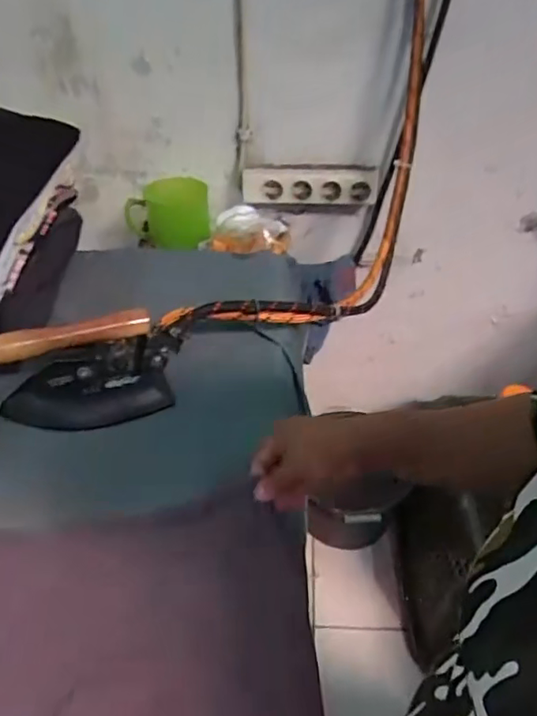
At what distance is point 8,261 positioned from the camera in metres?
0.681

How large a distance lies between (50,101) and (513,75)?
0.766 metres

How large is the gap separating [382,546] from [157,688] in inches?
39.11

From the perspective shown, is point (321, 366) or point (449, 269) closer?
point (449, 269)

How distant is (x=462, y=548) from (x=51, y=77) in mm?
1128

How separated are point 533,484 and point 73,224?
2.492 ft

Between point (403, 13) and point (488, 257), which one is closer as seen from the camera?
point (403, 13)

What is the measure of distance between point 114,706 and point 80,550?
151 mm

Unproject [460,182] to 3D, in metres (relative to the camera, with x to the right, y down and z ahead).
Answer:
(0.343, -0.312, 1.016)

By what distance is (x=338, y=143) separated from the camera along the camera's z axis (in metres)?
0.973

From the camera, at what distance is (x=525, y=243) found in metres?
1.097

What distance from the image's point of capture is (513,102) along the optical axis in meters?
0.949

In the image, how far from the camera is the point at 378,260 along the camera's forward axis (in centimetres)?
88.4

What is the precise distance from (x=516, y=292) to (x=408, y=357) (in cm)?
27.4

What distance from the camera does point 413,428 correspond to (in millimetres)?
513

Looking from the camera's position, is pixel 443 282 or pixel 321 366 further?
pixel 321 366

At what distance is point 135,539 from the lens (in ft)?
1.824

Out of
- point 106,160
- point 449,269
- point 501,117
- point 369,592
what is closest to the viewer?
point 501,117

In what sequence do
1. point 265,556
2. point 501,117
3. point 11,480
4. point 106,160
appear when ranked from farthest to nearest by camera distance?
point 106,160 → point 501,117 → point 11,480 → point 265,556

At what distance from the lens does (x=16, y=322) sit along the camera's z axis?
0.805m

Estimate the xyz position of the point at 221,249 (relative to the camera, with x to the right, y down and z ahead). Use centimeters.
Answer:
(-7.7, -17.9, 93.9)

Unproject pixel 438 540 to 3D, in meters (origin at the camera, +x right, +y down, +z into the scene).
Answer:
(0.336, 0.360, 1.122)

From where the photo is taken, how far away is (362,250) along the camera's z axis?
1117mm
